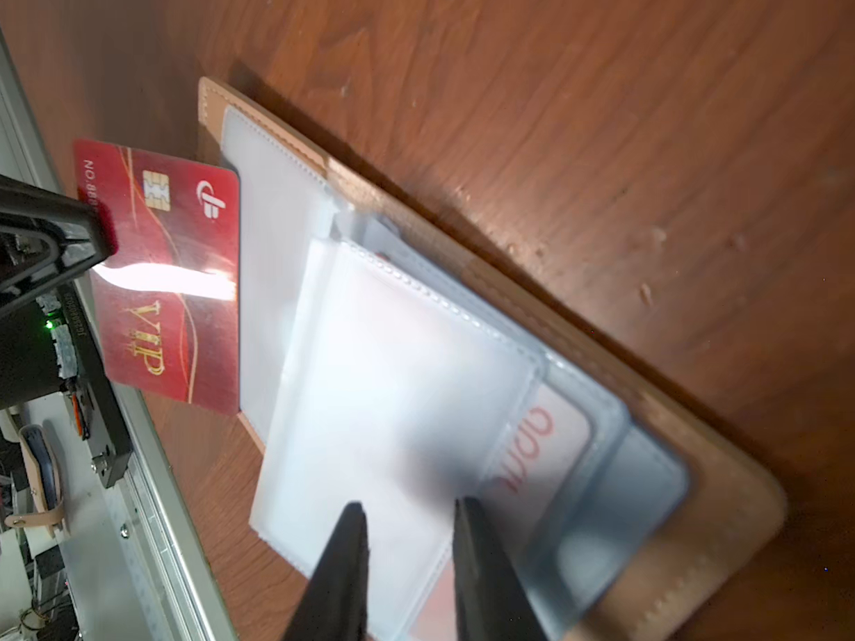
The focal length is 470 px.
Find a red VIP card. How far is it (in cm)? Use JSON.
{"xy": [167, 203], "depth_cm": 14.5}
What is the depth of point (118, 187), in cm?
14.7
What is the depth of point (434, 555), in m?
0.107
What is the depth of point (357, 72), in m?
0.108
